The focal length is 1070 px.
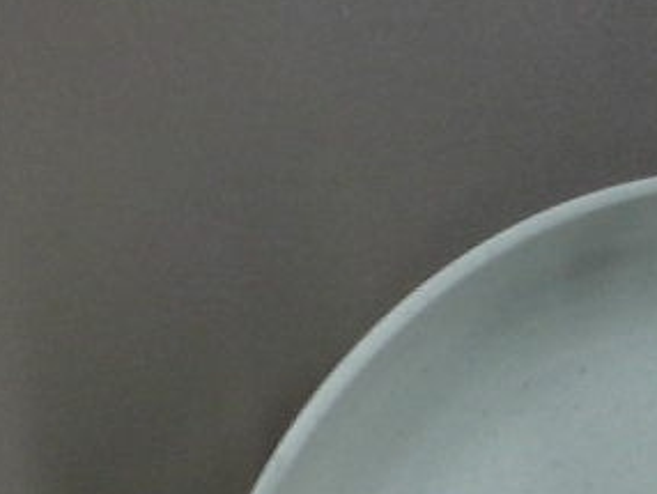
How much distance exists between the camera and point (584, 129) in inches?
8.50

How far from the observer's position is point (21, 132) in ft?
0.615

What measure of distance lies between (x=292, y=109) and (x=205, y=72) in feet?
0.058

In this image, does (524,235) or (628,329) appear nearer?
(524,235)

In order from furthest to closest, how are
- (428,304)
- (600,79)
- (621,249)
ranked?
(600,79) → (621,249) → (428,304)

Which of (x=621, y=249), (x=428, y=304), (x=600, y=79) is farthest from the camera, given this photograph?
(x=600, y=79)

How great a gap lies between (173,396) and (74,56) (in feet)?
0.211

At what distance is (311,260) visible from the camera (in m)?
0.198

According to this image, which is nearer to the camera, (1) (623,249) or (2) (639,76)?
(1) (623,249)

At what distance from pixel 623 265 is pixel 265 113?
0.070 metres

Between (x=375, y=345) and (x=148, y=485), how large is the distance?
1.91 inches

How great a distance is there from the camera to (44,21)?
19.1 cm

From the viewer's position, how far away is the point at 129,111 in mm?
193

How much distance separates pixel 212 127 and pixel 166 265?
0.089 feet

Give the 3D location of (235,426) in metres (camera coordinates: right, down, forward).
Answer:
(-0.017, 0.032, 0.190)

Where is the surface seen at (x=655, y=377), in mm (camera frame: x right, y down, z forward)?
(61, 25, 208)

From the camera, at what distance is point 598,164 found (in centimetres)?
21.6

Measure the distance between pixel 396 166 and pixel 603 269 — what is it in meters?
0.041

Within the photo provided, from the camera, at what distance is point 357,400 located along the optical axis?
0.568ft

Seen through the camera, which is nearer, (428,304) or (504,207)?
(428,304)

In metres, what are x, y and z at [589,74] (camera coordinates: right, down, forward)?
(0.051, -0.034, 0.218)

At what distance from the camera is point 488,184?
0.686ft

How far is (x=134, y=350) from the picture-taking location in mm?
187
